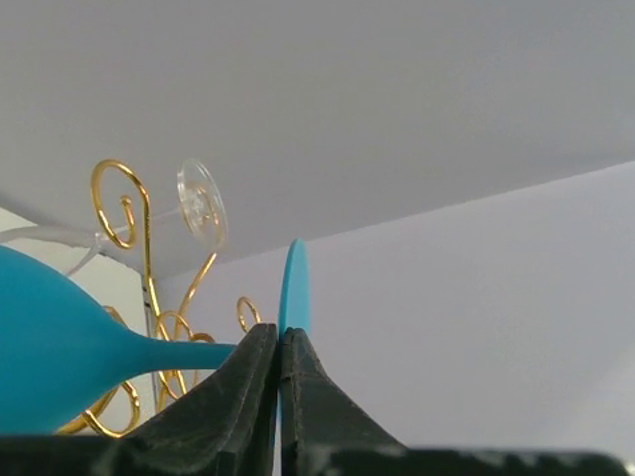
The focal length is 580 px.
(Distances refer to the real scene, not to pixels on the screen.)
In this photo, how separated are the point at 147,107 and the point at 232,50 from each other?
0.396 ft

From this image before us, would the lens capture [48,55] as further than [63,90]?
No

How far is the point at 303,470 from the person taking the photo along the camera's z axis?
0.109ft

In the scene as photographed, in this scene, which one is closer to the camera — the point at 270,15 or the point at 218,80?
the point at 270,15

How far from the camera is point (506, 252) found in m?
0.99

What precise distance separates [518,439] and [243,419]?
949 millimetres

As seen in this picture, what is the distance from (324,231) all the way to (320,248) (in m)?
0.04

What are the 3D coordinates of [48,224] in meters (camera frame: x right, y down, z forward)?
(-0.378, -0.018, 0.800)

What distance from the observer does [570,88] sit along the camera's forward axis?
72.2cm

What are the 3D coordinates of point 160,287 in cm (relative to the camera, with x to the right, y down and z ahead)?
(-30.3, 9.6, 110.3)

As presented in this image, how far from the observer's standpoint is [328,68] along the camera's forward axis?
0.60 metres

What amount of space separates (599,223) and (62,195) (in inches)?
32.81

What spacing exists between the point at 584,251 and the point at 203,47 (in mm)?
727

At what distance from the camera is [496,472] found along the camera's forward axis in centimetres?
3.2

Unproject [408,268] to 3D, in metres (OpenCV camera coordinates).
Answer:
(0.160, 0.055, 1.018)

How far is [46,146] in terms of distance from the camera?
0.63 m

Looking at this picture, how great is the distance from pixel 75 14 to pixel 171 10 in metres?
0.08

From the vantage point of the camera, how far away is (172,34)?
20.17 inches

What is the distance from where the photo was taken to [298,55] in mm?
574

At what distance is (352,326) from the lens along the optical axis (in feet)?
3.31

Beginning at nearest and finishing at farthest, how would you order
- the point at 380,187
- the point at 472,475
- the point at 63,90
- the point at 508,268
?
1. the point at 472,475
2. the point at 63,90
3. the point at 380,187
4. the point at 508,268

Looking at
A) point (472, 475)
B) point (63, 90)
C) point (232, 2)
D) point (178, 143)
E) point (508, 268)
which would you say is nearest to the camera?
point (472, 475)

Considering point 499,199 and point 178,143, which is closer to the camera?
point 178,143
